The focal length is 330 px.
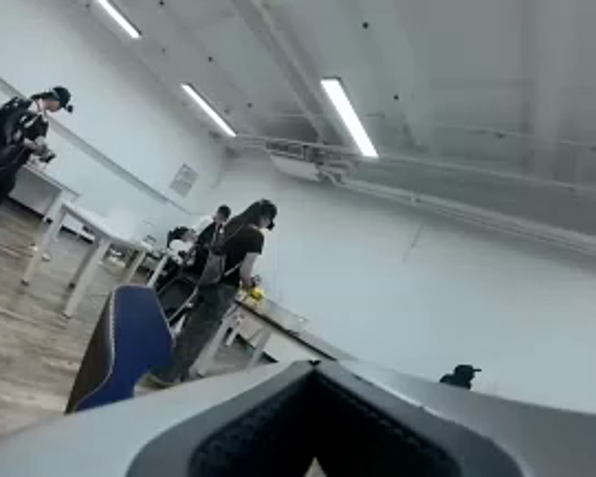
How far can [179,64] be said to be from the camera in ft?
16.540

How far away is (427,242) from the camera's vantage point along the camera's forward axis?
4.296m

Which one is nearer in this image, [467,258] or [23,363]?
[23,363]

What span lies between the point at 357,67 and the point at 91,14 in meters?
4.307

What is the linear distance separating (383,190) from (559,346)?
2.899m

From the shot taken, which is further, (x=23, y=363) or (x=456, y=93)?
(x=456, y=93)

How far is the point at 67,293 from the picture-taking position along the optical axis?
2800 millimetres

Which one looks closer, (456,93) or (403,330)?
(456,93)

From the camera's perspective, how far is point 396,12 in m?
2.693

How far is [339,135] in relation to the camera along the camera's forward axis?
15.855 feet

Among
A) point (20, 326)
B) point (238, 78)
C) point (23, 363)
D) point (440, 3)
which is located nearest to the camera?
point (23, 363)

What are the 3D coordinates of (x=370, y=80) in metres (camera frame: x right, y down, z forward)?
(0.893, -1.948, 3.733)

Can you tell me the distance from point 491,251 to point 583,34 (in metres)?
2.682

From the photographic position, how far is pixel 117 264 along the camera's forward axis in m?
5.276

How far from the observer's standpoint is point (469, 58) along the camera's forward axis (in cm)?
281.2

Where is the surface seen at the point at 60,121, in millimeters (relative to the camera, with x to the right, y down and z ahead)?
(-3729, -1719, 4358)

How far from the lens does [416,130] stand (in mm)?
4200

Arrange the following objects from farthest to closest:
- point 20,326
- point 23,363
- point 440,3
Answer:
point 440,3 → point 20,326 → point 23,363

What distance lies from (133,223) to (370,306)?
9.935 feet

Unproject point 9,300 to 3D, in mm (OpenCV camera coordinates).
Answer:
(-2026, 488, 1942)

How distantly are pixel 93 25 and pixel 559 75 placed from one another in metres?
6.345

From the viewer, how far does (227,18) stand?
3.613m

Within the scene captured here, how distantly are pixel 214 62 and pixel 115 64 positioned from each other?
1.754 metres
